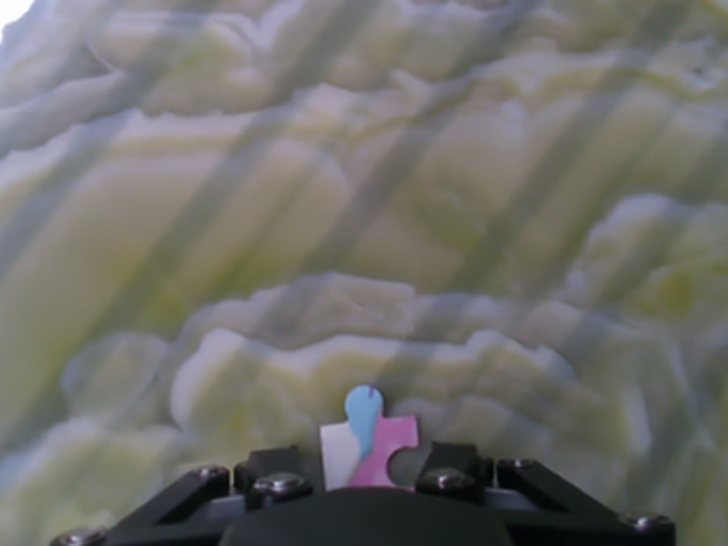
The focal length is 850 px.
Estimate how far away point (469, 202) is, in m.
0.267
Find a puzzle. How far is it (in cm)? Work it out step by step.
Pixel: (360, 443)
Edge pixels: (320, 438), (416, 435)
Apparent size = √((416 - 320)² + (438 - 435)²) = 96 px
Physical size ≈ 2.9 cm
Distance from the camera = focal length · physical size / apparent size = 850 · 2.9 / 96 = 25.7 cm
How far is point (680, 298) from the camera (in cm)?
26.8
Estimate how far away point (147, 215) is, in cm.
26.4
